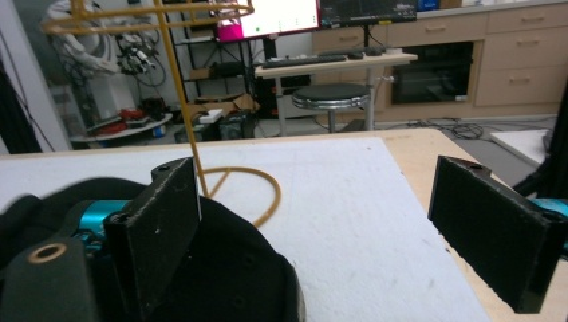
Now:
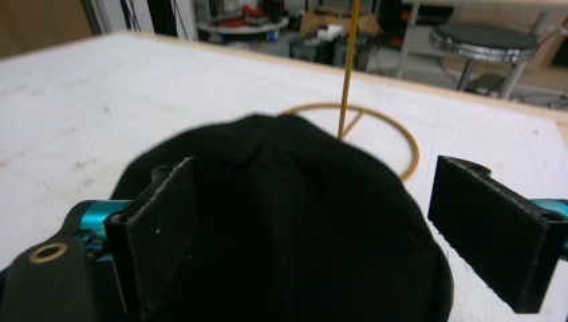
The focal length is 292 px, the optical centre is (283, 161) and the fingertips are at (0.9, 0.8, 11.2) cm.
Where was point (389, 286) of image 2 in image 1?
[230, 308]
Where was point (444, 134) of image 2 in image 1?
[301, 169]
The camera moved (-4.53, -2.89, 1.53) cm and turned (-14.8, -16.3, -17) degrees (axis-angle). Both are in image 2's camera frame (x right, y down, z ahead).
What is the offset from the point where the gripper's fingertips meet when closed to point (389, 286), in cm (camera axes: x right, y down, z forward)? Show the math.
In image 1: (230, 308)
Lens distortion: small
With the camera's turn undone = (230, 308) rotated by (14.8, 16.3, 17) degrees = (288, 213)
Parallax in x = 288 − 389 = -101 px
Pixels from centre = 288 − 283 = 5 px
Depth = (focal length × move right − pixels from centre × move ahead) ÷ parallax = (292 × (-4.53) − 5 × 1.53) ÷ (-101) = (-1322.76 − 7.65) ÷ (-101) = -1330.41 ÷ (-101) = 13.2 cm
Right of the camera = (x − centre x) × depth ÷ focal length = (389 − 283) × 13.2 ÷ 292 = 4.8 cm
Down from the camera = (y − centre y) × depth ÷ focal length = (286 − 161) × 13.2 ÷ 292 = 5.7 cm
Offset = (right, down, depth) − fingertips = (4.8, 5.7, 13.2) − (0.9, 0.8, 11.2) = (3.9, 4.9, 2.0) cm
Is that point where the fingertips would close? no
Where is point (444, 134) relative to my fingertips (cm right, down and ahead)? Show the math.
In image 1: (301, 169)
Lens distortion: small
With the camera's turn undone = (301, 169) rotated by (14.8, 16.3, 17) degrees = (397, 110)
Parallax in x = 397 − 444 = -47 px
Pixels from centre = 397 − 283 = 114 px
Depth = (focal length × move right − pixels from centre × move ahead) ÷ parallax = (292 × (-4.53) − 114 × 1.53) ÷ (-47) = (-1322.76 − 174.42) ÷ (-47) = -1497.18 ÷ (-47) = 31.9 cm
Right of the camera = (x − centre x) × depth ÷ focal length = (444 − 283) × 31.9 ÷ 292 = 17.6 cm
Down from the camera = (y − centre y) × depth ÷ focal length = (134 − 161) × 31.9 ÷ 292 = -2.9 cm
Offset = (right, down, depth) − fingertips = (17.6, -2.9, 31.9) − (0.9, 0.8, 11.2) = (16.7, -3.7, 20.7) cm
Is that point where the fingertips would close? no
